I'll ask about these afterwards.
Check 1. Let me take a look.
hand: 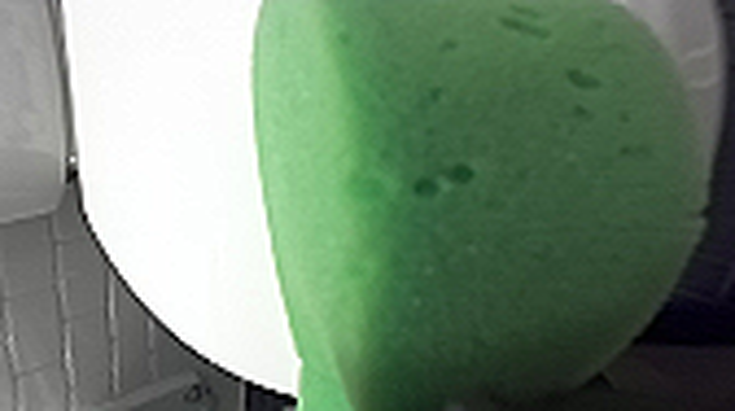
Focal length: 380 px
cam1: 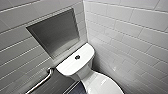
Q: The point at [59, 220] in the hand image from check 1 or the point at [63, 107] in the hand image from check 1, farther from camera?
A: The point at [59, 220] in the hand image from check 1
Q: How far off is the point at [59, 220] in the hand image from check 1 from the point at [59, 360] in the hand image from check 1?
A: Around 29.0 cm
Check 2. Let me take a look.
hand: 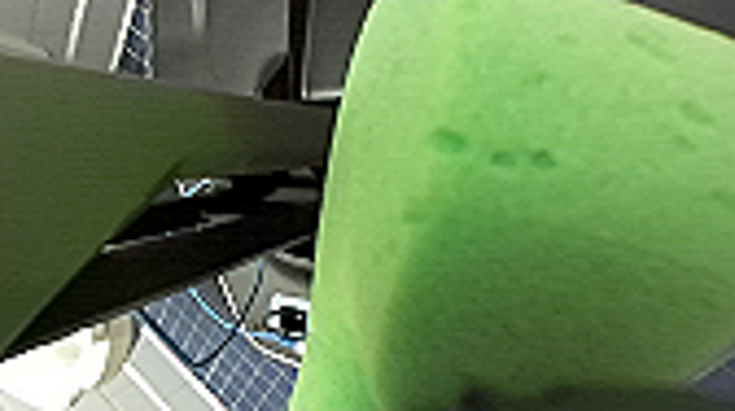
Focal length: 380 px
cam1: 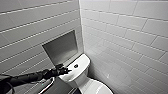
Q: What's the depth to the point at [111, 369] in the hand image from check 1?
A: Around 83.1 cm
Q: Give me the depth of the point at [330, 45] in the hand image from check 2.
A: Around 43.9 cm
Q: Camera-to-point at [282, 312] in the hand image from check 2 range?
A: Around 41.8 cm
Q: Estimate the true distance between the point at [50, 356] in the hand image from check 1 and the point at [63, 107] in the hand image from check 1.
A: Around 53.6 cm
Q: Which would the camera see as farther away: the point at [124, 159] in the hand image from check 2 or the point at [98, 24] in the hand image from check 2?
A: The point at [98, 24] in the hand image from check 2
